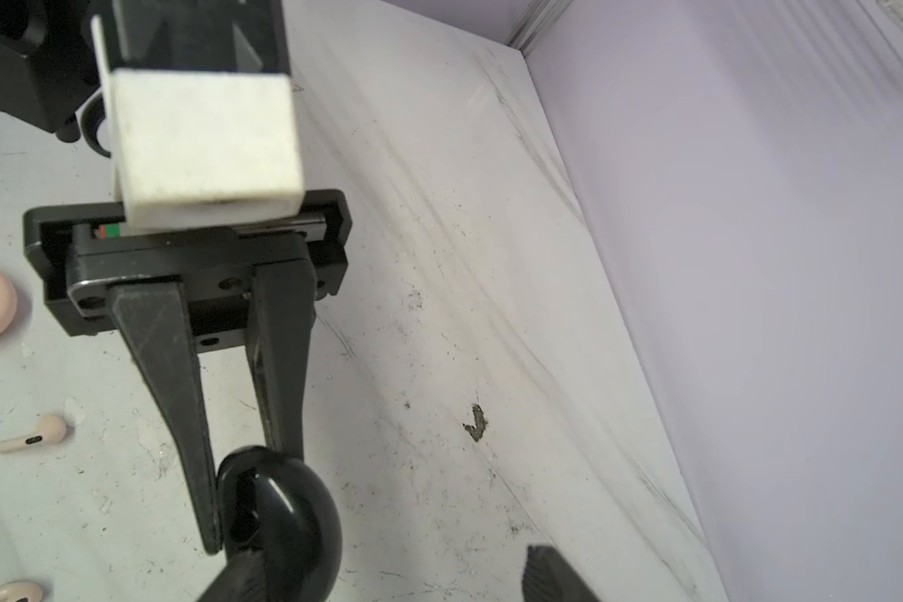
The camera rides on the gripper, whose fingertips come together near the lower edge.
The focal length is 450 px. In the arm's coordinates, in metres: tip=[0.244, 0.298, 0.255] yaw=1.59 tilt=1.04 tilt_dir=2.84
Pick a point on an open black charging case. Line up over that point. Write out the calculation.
Open black charging case: at (294, 537)
Going straight down, the gripper lands at: (325, 575)
Gap right in the picture ≈ -0.011 m
Gap up in the picture ≈ 0.009 m
Picture right, in the arm's axes = (cos(yaw), sin(yaw)) = (cos(1.59), sin(1.59)) = (-0.019, 1.000)
Picture up, in the arm's axes = (-sin(yaw), cos(yaw)) = (-1.000, -0.019)
Move = gap right × picture right + gap up × picture up = -0.011 × (-0.019, 1.000) + 0.009 × (-1.000, -0.019) = (-0.009, -0.011) m
New position = tip + move = (0.244, 0.298) + (-0.009, -0.011) = (0.235, 0.287) m
Distance to move = √((-0.009)² + (-0.011)²) = 0.014 m
Lined up already (within 0.02 m)? 0.014 < 0.02, so yes
